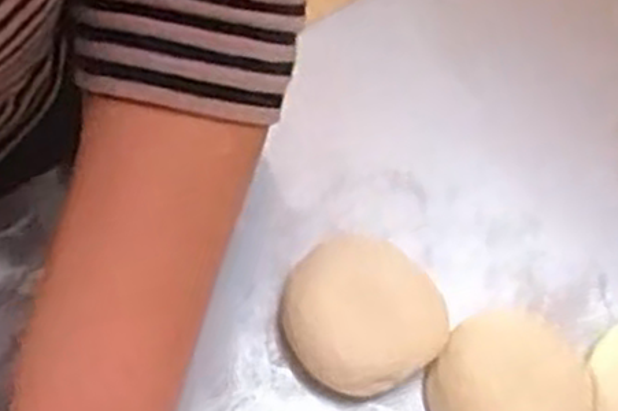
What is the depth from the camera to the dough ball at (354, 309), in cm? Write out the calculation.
Edges: (277, 320), (450, 320)
True size across the view: about 7.1 cm
Apparent size = 450 - 277 = 173 px
Focal length: about 1010 px
Depth = focal length * true size / apparent size = 1010 * 7.1 / 173 = 41.5 cm
